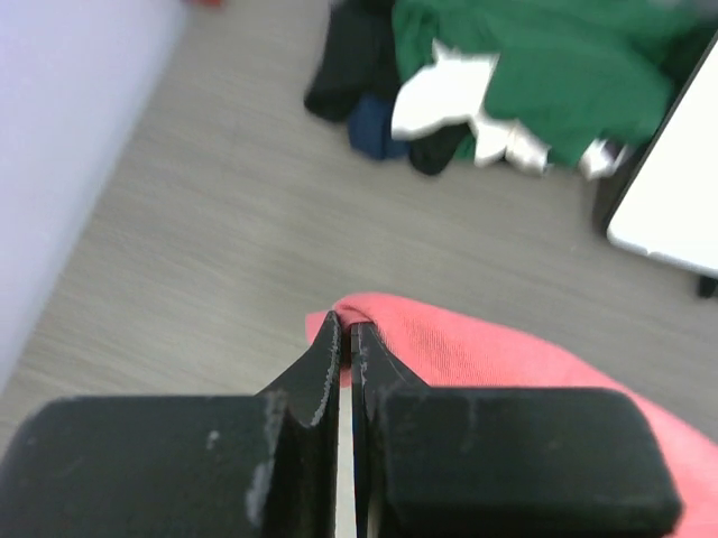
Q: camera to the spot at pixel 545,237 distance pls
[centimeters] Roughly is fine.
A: Looks like 49 cm.
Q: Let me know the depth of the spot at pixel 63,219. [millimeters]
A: Roughly 473 mm.
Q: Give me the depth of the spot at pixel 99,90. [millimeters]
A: The depth is 463 mm.
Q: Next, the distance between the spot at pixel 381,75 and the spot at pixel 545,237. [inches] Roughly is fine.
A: The distance is about 10 in.
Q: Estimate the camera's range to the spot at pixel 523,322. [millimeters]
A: Close to 478 mm.
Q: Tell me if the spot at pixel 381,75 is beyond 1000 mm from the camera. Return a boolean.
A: false
